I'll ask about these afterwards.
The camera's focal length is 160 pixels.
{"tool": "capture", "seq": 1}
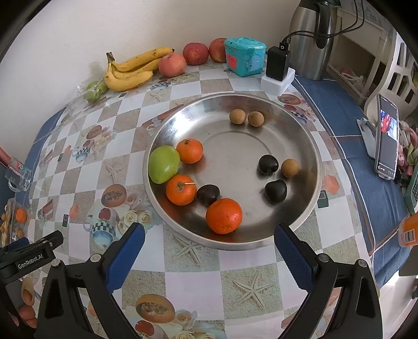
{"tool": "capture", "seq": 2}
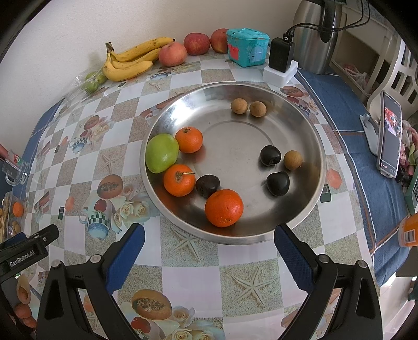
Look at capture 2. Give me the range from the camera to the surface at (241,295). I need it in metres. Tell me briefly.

Its depth is about 0.138 metres.

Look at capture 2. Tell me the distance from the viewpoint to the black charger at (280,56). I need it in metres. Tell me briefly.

Roughly 0.208 metres from the viewpoint.

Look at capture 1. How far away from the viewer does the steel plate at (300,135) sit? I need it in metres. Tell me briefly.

Maybe 0.198 metres.

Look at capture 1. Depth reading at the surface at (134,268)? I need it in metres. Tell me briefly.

Somewhere near 0.168 metres.

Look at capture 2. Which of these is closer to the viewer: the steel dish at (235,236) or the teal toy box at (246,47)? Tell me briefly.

The steel dish.

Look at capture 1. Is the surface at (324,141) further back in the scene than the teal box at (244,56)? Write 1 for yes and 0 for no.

0

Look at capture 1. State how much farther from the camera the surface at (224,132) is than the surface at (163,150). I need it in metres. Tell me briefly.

That's about 0.059 metres.

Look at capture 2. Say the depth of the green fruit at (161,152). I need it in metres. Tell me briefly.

The green fruit at (161,152) sits about 0.168 metres away.

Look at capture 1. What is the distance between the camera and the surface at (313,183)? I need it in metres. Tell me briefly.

About 0.161 metres.

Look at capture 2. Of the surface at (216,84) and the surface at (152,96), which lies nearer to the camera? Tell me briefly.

The surface at (216,84), I think.

